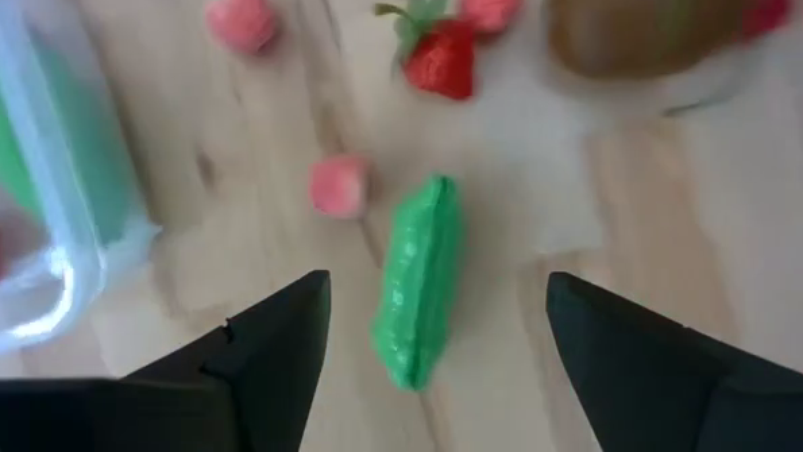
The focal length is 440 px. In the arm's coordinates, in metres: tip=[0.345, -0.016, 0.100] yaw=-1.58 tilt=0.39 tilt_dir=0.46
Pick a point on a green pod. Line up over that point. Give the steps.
Green pod: at (421, 263)
Going straight down, the gripper lands at: (459, 255)
Offset right in the picture ≈ -0.016 m
Offset up in the picture ≈ -0.004 m
Picture right, in the arm's axes = (cos(yaw), sin(yaw)) = (cos(-1.58), sin(-1.58)) = (-0.009, -1.000)
Picture up, in the arm's axes = (-sin(yaw), cos(yaw)) = (1.000, -0.009)
Move = offset right × picture right + offset up × picture up = -0.016 × (-0.009, -1.000) + (-0.004) × (1.000, -0.009) = (-0.004, 0.016) m
Target = tip + move = (0.345, -0.016) + (-0.004, 0.016) = (0.341, 0.000) m
Distance to move = √((-0.004)² + 0.016²) = 0.016 m
Lined up before the move (within 0.02 m)? 0.016 < 0.02, so yes
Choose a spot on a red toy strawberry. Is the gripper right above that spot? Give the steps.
Red toy strawberry: at (437, 38)
Going straight down, the gripper lands at: (459, 255)
Offset right in the picture ≈ -0.009 m
Offset up in the picture ≈ 0.091 m
Picture right, in the arm's axes = (cos(yaw), sin(yaw)) = (cos(-1.58), sin(-1.58)) = (-0.009, -1.000)
Picture up, in the arm's axes = (-sin(yaw), cos(yaw)) = (1.000, -0.009)
Move = offset right × picture right + offset up × picture up = -0.009 × (-0.009, -1.000) + 0.091 × (1.000, -0.009) = (0.091, 0.008) m
Target = tip + move = (0.345, -0.016) + (0.091, 0.008) = (0.436, -0.008) m
Distance to move = √(0.091² + 0.008²) = 0.091 m
Lined up (within 0.02 m)? 0.091 ≥ 0.02, so no
